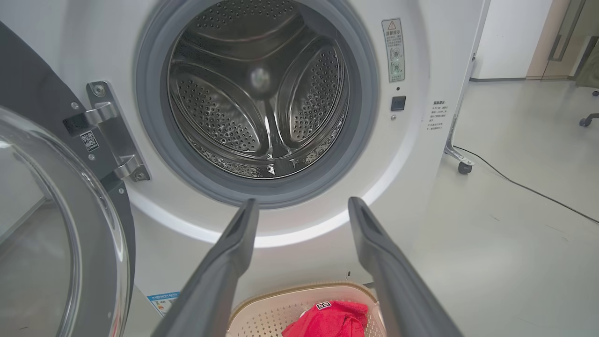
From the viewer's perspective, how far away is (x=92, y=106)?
26.0 cm

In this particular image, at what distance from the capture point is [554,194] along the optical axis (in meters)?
0.832

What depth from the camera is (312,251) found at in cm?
44.0

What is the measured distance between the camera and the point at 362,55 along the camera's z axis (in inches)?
11.57

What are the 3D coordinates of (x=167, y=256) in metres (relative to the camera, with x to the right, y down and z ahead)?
(-0.222, 0.153, 0.391)

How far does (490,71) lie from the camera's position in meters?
2.739

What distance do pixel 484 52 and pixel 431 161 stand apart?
128.68 inches

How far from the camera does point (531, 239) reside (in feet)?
2.152

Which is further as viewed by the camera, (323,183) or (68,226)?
(323,183)

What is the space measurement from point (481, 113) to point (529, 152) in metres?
0.690

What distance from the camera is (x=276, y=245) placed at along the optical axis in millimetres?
418

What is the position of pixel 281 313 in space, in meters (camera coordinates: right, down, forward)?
(-0.033, 0.275, 0.433)

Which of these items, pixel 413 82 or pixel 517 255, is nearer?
pixel 413 82

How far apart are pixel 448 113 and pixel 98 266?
0.465m

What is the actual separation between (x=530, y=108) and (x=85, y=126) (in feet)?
8.640

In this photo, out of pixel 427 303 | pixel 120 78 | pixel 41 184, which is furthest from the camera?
pixel 120 78

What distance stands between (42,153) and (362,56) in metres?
0.331

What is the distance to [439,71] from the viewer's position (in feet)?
1.009

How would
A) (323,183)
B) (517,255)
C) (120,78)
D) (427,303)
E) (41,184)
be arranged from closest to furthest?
(427,303) → (41,184) → (120,78) → (323,183) → (517,255)

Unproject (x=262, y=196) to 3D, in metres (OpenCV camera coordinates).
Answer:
(-0.059, 0.051, 0.385)

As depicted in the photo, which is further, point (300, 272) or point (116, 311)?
point (300, 272)

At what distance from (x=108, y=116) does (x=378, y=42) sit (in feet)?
1.103

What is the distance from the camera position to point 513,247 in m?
0.639
